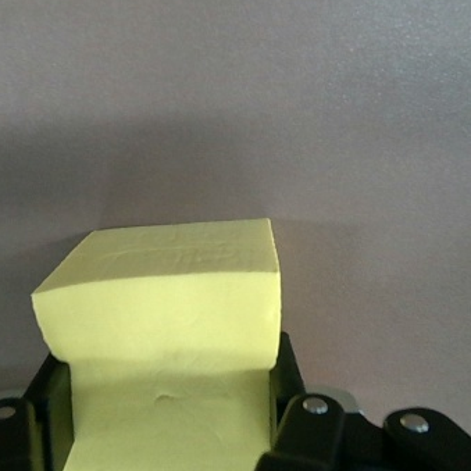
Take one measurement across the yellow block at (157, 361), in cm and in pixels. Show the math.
Physical span ~ 5.2 cm
Endpoints: (71, 367), (275, 354)
Span in pixels = sqrt((275 - 71)**2 + (367 - 354)**2) = 204 px
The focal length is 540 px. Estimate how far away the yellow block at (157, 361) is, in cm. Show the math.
Depth = focal length * physical span / span in pixels = 540 * 5.2 / 204 = 13.8 cm
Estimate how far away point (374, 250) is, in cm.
18.5
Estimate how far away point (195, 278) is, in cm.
13.1
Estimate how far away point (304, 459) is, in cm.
9.1
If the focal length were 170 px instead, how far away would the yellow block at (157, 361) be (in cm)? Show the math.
Depth = focal length * physical span / span in pixels = 170 * 5.2 / 204 = 4.3 cm
